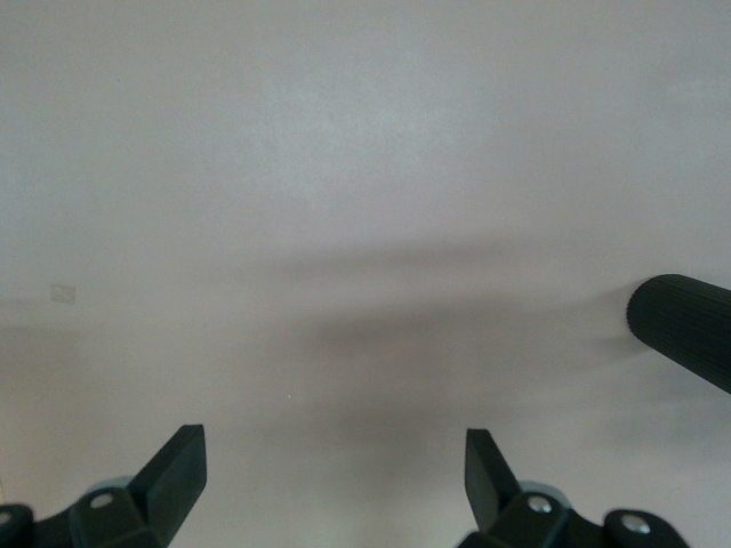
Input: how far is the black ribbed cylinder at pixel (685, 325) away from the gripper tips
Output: roughly 43 cm
